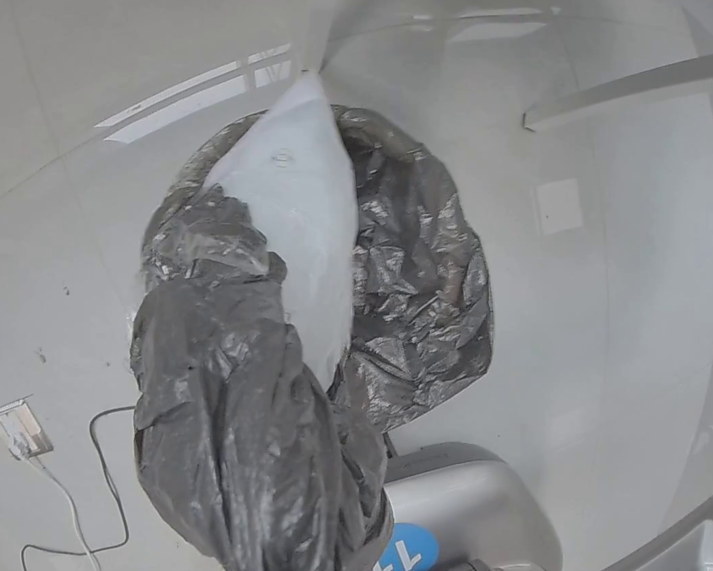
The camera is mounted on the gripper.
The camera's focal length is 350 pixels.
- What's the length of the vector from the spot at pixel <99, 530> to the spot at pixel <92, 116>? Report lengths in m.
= 0.788
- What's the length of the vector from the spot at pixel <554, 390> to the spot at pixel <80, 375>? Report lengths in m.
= 0.855
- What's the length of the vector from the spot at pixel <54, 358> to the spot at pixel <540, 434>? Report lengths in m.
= 0.915
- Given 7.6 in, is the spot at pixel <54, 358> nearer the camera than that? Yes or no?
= No.
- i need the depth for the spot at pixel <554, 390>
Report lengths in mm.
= 634
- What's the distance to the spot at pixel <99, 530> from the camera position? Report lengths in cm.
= 49.3
